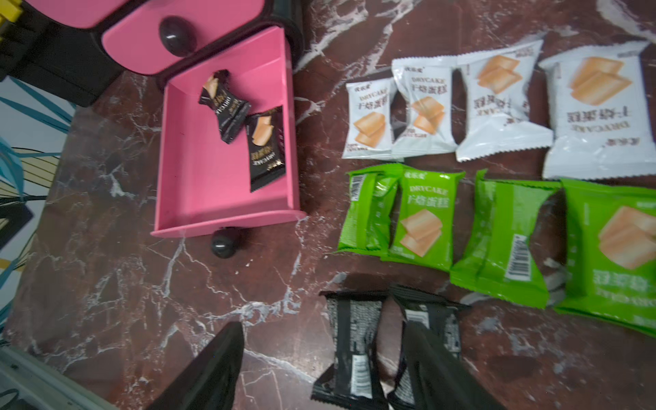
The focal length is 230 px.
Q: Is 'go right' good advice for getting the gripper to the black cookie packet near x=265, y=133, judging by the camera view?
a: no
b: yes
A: a
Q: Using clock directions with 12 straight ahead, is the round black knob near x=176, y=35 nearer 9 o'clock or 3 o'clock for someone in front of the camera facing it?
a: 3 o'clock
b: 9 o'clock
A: a
